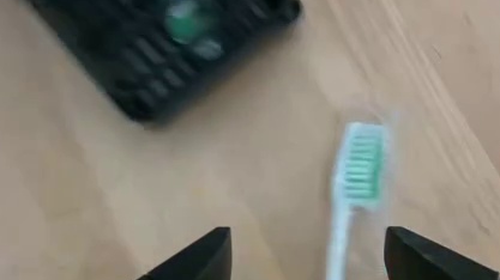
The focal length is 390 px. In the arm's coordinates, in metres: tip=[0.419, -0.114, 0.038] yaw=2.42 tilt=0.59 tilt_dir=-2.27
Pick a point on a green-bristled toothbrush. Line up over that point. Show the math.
Green-bristled toothbrush: at (345, 233)
Going straight down, the gripper lands at: (300, 246)
Offset right in the image ~ 0.017 m
Offset up in the image ~ 0.005 m
Image right, in the arm's axes = (cos(yaw), sin(yaw)) = (cos(2.42), sin(2.42)) = (-0.751, 0.661)
Image up, in the arm's axes = (-sin(yaw), cos(yaw)) = (-0.661, -0.751)
Move = offset right * image right + offset up * image up = 0.017 * (-0.751, 0.661) + 0.005 * (-0.661, -0.751) = (-0.016, 0.007) m
Goal = tip + move = (0.419, -0.114) + (-0.016, 0.007) = (0.403, -0.107) m
Distance to move = sqrt((-0.016)**2 + 0.007**2) = 0.017 m
Already lined up (within 0.02 m)? 0.017 < 0.02, so yes
